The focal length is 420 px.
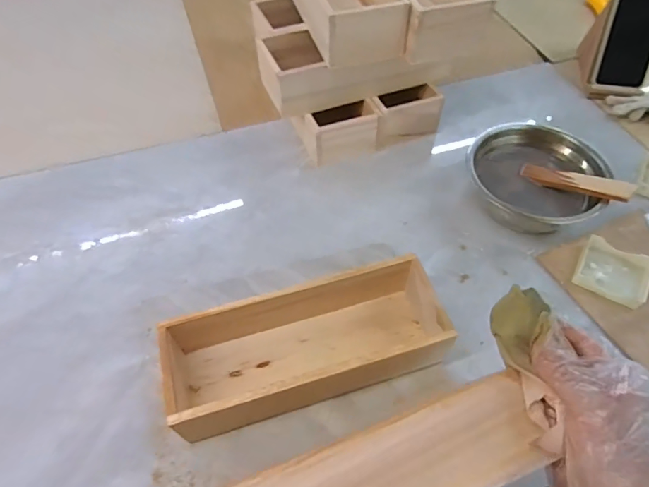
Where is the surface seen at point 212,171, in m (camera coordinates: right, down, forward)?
(-0.158, -0.100, 0.615)

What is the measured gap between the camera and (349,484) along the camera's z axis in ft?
0.840

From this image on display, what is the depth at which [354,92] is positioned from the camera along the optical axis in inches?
24.18

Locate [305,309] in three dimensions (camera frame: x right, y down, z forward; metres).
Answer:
(-0.020, 0.073, 0.453)

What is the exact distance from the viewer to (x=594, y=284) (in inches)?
19.42

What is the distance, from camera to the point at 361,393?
417 mm

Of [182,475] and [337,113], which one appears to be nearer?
[182,475]

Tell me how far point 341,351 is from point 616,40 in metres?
0.693

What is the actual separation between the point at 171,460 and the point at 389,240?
0.351 m

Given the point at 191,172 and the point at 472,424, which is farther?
the point at 191,172

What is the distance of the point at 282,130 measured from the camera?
0.678 meters

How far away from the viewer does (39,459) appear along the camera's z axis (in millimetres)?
391

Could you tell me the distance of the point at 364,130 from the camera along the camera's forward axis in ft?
2.023

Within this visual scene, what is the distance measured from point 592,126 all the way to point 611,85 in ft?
0.337

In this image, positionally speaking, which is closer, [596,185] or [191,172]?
[596,185]

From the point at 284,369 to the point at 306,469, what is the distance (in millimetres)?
177

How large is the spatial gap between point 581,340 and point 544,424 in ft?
0.200

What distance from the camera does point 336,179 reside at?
0.616 meters

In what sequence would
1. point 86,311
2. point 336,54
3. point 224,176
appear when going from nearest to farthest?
point 86,311 → point 336,54 → point 224,176

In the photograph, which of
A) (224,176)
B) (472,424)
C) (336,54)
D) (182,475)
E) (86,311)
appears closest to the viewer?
(472,424)

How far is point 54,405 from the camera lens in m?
0.427

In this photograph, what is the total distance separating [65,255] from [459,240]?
50.3cm

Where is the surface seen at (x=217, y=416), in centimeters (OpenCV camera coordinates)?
(-10.3, 16.8, 39.7)
